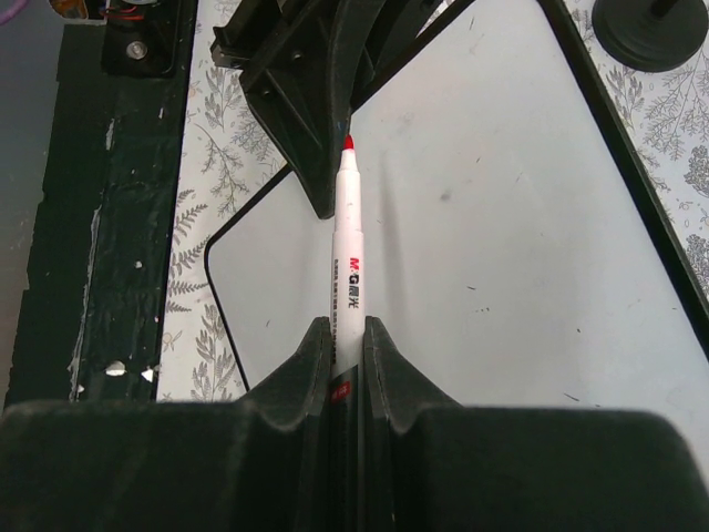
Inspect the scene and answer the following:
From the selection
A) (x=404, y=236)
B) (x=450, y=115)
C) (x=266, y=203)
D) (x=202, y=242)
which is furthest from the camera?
(x=202, y=242)

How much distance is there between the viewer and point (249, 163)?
407mm

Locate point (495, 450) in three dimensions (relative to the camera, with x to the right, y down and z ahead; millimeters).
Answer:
(10, 12, 30)

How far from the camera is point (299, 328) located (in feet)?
0.901

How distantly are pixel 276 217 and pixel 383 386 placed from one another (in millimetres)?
204

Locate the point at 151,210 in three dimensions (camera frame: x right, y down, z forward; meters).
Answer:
(-0.186, -0.056, 0.396)

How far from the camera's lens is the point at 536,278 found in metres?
0.163

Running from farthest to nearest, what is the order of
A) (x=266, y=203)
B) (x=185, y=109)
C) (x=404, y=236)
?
1. (x=185, y=109)
2. (x=266, y=203)
3. (x=404, y=236)

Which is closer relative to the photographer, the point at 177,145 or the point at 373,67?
the point at 373,67

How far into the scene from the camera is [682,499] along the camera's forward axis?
0.092ft

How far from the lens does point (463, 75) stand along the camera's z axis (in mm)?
169

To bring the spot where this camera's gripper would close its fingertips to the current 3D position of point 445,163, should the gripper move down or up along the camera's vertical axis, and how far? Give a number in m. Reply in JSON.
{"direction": "up", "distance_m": 0.064}

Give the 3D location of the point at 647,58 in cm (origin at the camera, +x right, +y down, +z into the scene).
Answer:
(29.5, -21.5, 43.4)

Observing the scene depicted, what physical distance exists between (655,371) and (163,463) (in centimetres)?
15.5

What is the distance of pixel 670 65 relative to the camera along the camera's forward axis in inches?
17.29

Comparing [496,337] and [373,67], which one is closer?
[496,337]

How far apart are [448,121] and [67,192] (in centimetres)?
37.2

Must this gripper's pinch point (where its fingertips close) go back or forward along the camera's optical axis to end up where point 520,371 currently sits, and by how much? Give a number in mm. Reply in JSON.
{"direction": "forward", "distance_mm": 24}

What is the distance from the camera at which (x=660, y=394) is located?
0.138 m

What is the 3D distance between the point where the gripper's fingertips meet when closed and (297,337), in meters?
0.136

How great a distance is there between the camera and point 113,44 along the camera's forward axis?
1.385 feet

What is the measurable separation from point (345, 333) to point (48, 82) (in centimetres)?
46.3

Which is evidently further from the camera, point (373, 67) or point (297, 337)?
point (297, 337)

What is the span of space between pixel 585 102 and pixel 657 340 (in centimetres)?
8.0

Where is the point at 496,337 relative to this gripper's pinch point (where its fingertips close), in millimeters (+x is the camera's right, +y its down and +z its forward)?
(60, 8, 29)

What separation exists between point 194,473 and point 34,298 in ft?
1.431

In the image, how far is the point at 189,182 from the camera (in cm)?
40.0
